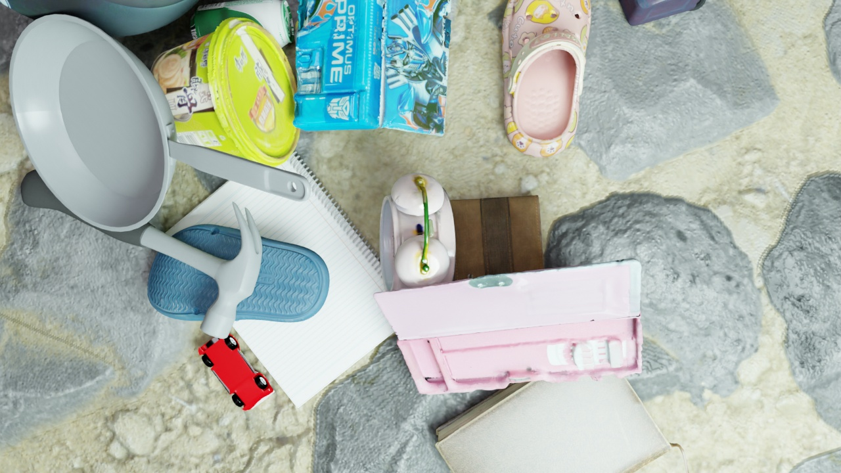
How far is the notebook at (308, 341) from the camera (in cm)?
66.8
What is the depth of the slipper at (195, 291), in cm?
63.8
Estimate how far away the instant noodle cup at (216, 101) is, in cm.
60.7
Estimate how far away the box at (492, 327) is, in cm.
57.4
